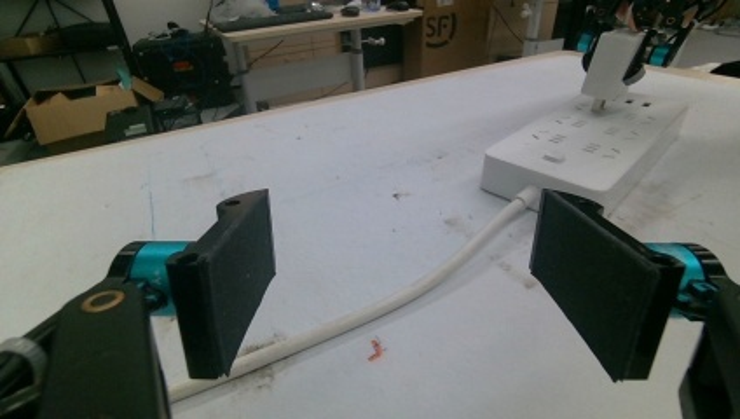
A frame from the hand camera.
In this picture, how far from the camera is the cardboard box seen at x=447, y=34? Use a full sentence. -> The cardboard box seen at x=447, y=34 is at a depth of 250.2 cm.
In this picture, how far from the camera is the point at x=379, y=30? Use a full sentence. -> The point at x=379, y=30 is at a depth of 244.0 cm.
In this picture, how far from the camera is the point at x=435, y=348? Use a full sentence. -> The point at x=435, y=348 is at a depth of 17.9 cm.
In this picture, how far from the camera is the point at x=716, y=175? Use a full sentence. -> The point at x=716, y=175 is at a depth of 29.2 cm.
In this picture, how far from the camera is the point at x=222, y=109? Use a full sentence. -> The point at x=222, y=109 is at a depth of 250.8 cm.
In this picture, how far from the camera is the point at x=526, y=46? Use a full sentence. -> The point at x=526, y=46 is at a depth of 217.3 cm.
